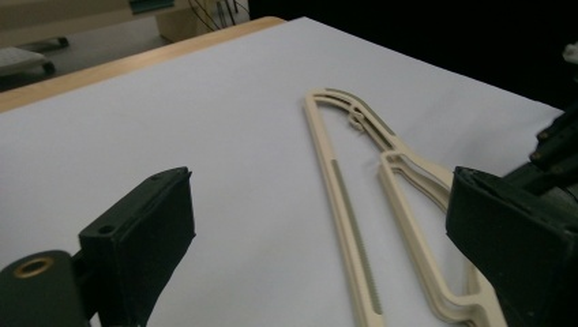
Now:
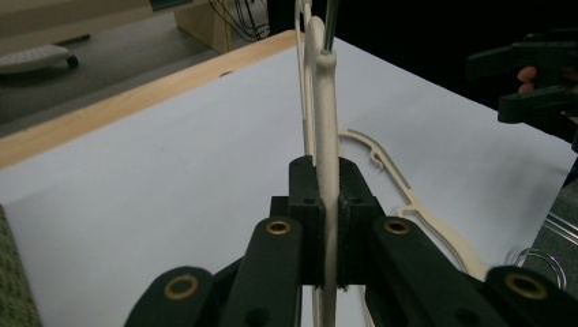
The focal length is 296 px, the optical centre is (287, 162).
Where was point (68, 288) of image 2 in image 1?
out of view
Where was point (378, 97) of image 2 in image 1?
[357, 69]
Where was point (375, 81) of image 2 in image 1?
[354, 55]
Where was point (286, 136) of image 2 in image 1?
[261, 103]
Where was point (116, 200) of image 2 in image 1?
[64, 164]
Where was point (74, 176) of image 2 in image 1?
[17, 141]
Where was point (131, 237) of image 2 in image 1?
[77, 199]
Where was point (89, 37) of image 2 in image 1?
[67, 44]
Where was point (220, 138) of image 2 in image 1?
[188, 104]
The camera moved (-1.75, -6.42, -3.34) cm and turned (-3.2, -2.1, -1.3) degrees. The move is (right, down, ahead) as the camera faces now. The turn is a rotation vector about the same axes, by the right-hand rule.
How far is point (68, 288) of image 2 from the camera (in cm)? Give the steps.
Match in image 1: out of view, so can't triangulate
Depth by eye ≈ 26.9 cm
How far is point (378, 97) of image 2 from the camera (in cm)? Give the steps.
Match in image 1: (357, 69)
Lens distortion: small
Without the rotation = (357, 69) rotated by (3.2, 2.1, 1.3) degrees = (372, 51)
Parallax in y = 51 - 97 = -46 px
Pixels from centre = 51 - 162 = -111 px
Depth = (focal length × move down - pixels from centre × move ahead) / parallax = (296 × (-6.42) - (-111) × (-3.34)) / (-46) = (-1900.32 - 370.74) / (-46) = -2271.06 / (-46) = 49.4 cm
